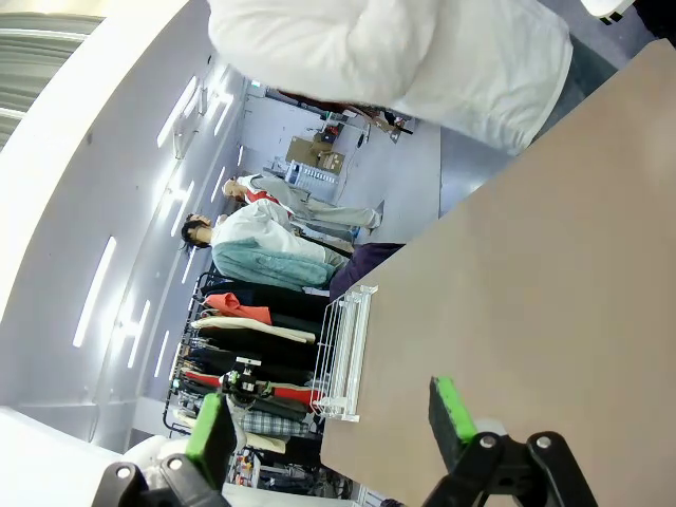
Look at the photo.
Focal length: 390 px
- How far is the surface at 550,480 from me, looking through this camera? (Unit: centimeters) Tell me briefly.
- The surface at 550,480 is at a depth of 7.2 cm.
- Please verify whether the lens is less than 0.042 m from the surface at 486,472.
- no
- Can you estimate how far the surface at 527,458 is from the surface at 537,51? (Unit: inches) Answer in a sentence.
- In the real scene, the surface at 537,51 and the surface at 527,458 are separated by 26.2 in, point to point.
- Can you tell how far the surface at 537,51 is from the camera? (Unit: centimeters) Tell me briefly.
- The surface at 537,51 is at a depth of 51.6 cm.
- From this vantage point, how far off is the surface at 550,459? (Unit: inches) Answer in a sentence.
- From the lens, the surface at 550,459 is about 3.1 in away.
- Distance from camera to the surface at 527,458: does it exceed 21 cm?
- no
